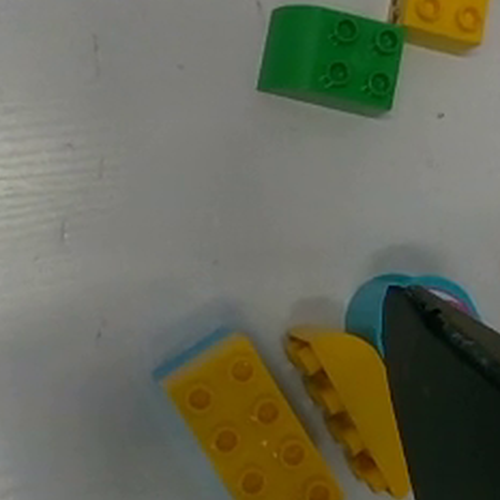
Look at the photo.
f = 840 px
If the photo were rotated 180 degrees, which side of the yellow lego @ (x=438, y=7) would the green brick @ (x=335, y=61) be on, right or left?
right
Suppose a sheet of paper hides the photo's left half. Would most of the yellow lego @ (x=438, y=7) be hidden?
no
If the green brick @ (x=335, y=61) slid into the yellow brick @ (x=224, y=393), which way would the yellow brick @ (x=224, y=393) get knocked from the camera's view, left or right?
left
